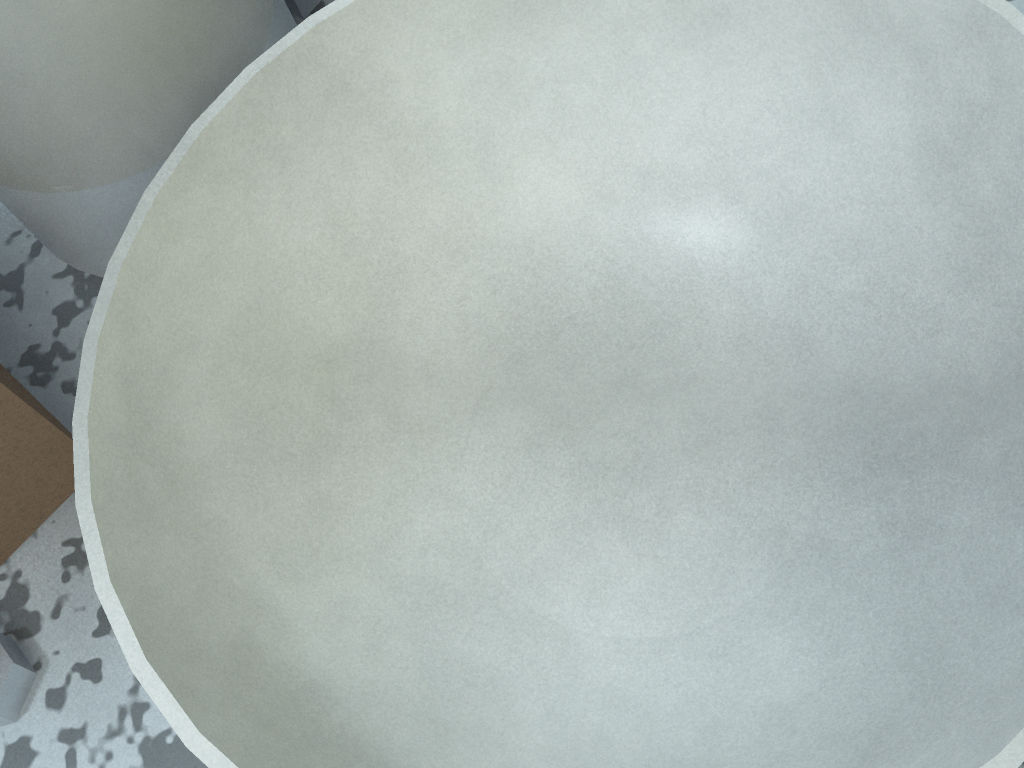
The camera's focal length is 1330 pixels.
- depth at the bowl seen at 577,392: 294 mm
- depth at the spot at pixel 14,88: 270 mm
- depth at the spot at pixel 122,603: 225 mm
- depth at the spot at pixel 255,17: 303 mm
